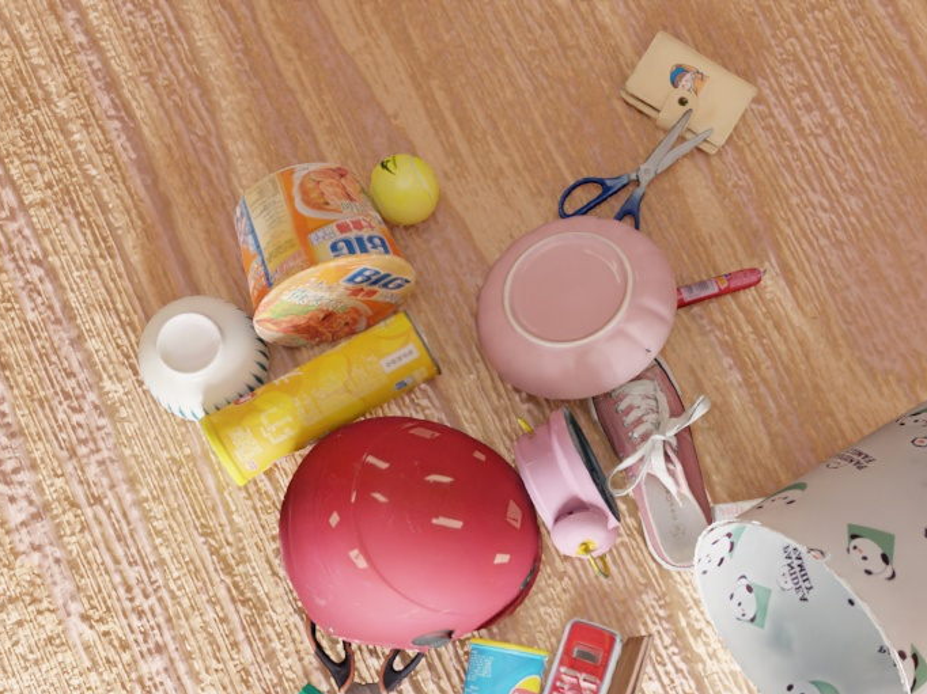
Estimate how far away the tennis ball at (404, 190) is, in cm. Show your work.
Edge pixels: (404, 153), (404, 226)
Physical size across the line of sight ≈ 6.9 cm
Size in pixels = 226 − 153 = 73 px
Focal length ≈ 1250 px
Distance = focal length × physical size ÷ size in pixels = 1250 × 6.9 ÷ 73 = 118.2 cm
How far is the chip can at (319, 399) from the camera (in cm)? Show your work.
Edge pixels: (216, 455), (423, 338)
Physical size across the line of sight ≈ 21.7 cm
Size in pixels = √((423 − 216)² + (455 − 338)²) = 238 px
Distance = focal length × physical size ÷ size in pixels = 1250 × 21.7 ÷ 238 = 114.0 cm
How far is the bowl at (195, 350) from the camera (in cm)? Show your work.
Edge pixels: (137, 358), (268, 358)
Physical size across the line of sight ≈ 12.0 cm
Size in pixels = 268 − 137 = 131 px
Distance = focal length × physical size ÷ size in pixels = 1250 × 12.0 ÷ 131 = 114.5 cm
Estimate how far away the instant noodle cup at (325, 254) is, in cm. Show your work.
Edge pixels: (319, 162), (319, 344)
Physical size across the line of sight ≈ 16.5 cm
Size in pixels = 344 − 162 = 182 px
Distance = focal length × physical size ÷ size in pixels = 1250 × 16.5 ÷ 182 = 113.3 cm
